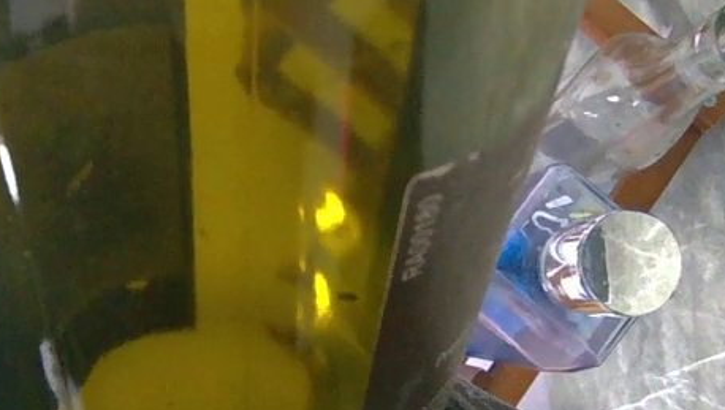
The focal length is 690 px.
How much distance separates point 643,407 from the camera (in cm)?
48.1

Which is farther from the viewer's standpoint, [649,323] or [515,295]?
[649,323]

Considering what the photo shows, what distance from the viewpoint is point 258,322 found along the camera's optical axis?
0.066m

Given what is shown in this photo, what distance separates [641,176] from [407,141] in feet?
1.144

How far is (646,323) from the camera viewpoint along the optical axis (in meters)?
0.472

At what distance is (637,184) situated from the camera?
381 mm

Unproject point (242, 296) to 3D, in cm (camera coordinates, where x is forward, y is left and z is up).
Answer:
(6.4, 1.2, -0.9)

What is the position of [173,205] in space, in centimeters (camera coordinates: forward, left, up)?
(5.9, 1.7, 0.0)

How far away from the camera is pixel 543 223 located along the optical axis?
260 mm

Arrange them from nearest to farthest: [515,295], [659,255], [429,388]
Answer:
[429,388], [659,255], [515,295]

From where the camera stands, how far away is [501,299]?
274 millimetres

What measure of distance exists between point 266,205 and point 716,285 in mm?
404

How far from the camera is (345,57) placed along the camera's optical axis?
0.055m

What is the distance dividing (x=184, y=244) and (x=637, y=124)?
0.316 metres

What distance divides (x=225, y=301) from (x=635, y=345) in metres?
0.473

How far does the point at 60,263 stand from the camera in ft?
0.195

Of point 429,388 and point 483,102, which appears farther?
point 429,388

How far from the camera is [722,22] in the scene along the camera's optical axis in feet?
0.924

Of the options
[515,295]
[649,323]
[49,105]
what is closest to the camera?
[49,105]

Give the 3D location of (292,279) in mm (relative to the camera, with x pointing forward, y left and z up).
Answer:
(65, 7, -7)

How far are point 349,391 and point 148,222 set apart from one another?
0.030 metres

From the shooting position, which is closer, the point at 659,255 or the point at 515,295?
the point at 659,255
